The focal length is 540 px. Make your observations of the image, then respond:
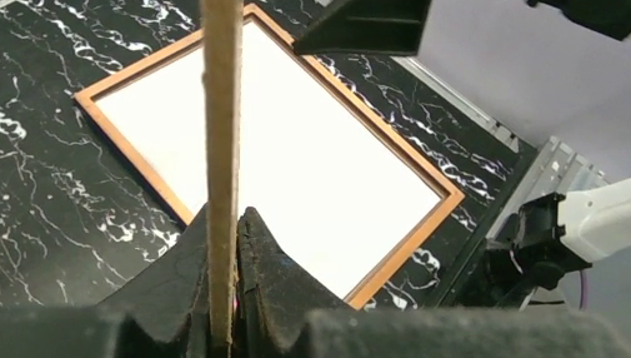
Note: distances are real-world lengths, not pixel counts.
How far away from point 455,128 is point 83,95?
0.563m

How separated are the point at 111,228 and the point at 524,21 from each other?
0.656m

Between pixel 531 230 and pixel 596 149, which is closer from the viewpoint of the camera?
pixel 531 230

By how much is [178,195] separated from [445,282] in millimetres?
360

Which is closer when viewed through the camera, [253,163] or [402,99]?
[253,163]

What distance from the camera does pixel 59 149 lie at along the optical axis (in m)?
0.633

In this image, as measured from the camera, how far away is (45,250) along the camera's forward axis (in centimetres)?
57.0

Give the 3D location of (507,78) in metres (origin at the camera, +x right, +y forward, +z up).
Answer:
(0.304, 0.908, 0.163)

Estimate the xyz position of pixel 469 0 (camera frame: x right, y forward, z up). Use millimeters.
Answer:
(234, 857, 276)

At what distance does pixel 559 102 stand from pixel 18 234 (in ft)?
2.611

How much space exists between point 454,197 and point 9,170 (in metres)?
0.589

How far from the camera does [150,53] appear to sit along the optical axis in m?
0.754

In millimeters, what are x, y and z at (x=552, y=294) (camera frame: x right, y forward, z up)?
(310, 775, -152)

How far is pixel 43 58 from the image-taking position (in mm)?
689

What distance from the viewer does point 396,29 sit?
345 millimetres

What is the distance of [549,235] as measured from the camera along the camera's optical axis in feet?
2.094

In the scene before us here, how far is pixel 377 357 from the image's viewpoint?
0.033 metres

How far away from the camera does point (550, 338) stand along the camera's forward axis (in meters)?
0.036

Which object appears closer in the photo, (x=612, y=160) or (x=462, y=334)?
(x=462, y=334)

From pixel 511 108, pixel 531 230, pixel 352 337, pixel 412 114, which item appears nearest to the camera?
pixel 352 337

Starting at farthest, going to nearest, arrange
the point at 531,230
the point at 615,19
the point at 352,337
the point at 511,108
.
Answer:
1. the point at 511,108
2. the point at 531,230
3. the point at 615,19
4. the point at 352,337

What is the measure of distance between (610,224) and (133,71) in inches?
23.37

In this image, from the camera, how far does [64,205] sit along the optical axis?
1.975ft
